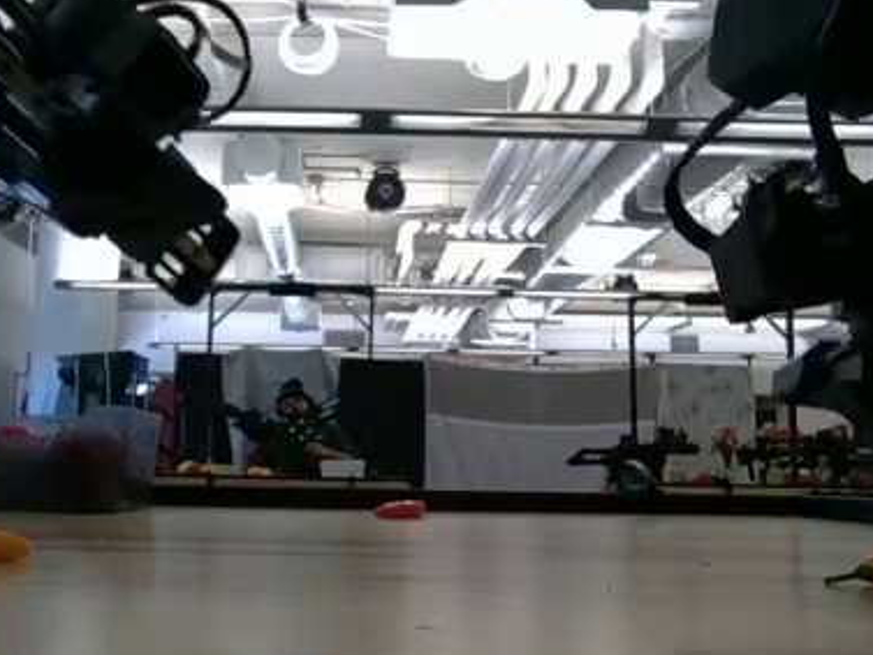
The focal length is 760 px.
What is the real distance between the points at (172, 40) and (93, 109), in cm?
6.9
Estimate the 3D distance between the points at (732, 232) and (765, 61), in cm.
5.8
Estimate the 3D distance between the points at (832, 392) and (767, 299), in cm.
5.5
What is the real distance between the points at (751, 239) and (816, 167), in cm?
3.1
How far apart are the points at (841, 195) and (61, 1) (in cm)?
40.3
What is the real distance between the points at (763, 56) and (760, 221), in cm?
5.4
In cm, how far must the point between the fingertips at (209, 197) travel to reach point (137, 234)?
5.5
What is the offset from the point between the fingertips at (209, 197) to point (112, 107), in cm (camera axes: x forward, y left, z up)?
1.9, 4.8, 4.7
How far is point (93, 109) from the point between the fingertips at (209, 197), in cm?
7.2
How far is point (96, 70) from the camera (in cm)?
37.4
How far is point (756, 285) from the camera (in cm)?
26.8
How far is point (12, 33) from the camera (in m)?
0.331
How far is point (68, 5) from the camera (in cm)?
42.6
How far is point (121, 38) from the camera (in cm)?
37.5
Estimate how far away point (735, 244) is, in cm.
27.7
